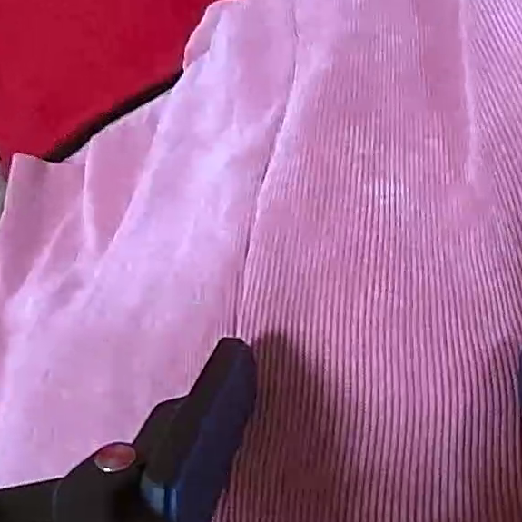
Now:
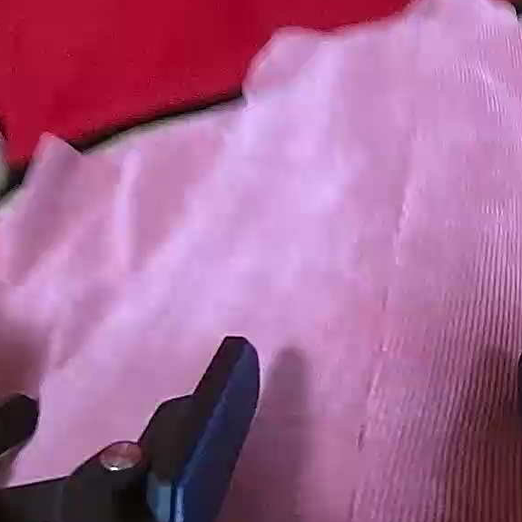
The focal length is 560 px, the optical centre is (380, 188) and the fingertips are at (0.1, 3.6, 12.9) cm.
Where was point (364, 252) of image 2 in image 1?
[232, 211]
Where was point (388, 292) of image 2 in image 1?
[249, 245]
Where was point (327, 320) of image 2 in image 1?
[206, 279]
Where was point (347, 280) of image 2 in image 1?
[221, 239]
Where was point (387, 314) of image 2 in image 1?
[247, 267]
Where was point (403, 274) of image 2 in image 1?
[263, 225]
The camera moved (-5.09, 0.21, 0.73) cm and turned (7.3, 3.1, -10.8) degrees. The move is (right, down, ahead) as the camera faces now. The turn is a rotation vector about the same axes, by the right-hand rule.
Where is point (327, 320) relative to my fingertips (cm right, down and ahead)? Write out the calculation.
Match in image 1: (206, 279)
Lens distortion: small
Without the rotation = (206, 279) rotated by (-7.3, -3.1, 10.8) degrees = (146, 317)
Shift in x = 146 − 327 = -181 px
Pixels from centre = 146 − 380 = -234 px
Depth = (focal length × move right − pixels from centre × move ahead) / shift = (560 × (-5.09) − (-234) × 0.73) / (-181) = (-2850.4 − (-170.82)) / (-181) = -2679.58 / (-181) = 14.8 cm
Right of the camera = (x − centre x) × depth / focal length = (327 − 380) × 14.8 / 560 = -1.4 cm
Down from the camera = (y − centre y) × depth / focal length = (320 − 188) × 14.8 / 560 = 3.5 cm
Offset = (right, down, depth) − fingertips = (-1.4, 3.5, 14.8) − (0.1, 3.6, 12.9) = (-1.5, -0.1, 1.9) cm
Between the fingers? no
